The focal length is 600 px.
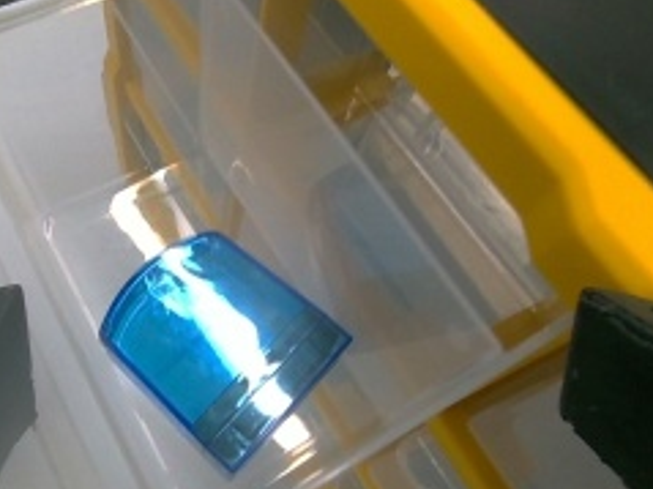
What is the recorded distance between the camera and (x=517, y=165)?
0.11 m

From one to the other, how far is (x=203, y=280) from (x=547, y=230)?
0.10 metres

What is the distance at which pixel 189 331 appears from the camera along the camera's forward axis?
163 mm

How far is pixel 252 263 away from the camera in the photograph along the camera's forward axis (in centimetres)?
17.5

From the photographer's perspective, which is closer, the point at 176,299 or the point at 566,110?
the point at 566,110

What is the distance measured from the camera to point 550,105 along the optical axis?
4.30 inches

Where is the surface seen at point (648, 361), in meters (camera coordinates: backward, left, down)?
(-0.080, -0.040, 0.015)

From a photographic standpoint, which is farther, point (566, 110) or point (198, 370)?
point (198, 370)

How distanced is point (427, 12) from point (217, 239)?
0.09 m

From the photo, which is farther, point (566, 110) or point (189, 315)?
point (189, 315)

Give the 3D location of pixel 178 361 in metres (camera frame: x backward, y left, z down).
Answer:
(-0.160, 0.041, 0.033)

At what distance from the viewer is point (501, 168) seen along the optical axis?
11.6 centimetres

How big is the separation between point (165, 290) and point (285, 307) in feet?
0.12

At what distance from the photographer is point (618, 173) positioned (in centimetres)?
10.5

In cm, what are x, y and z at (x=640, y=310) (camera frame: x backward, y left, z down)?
(-8.5, -4.1, 0.9)

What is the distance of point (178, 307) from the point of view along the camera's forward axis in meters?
0.17

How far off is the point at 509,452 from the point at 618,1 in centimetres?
12.0

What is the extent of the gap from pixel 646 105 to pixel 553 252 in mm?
29

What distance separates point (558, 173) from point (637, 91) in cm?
2.2

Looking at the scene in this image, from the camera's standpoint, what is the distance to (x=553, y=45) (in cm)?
11.6

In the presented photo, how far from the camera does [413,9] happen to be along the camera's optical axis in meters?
0.12
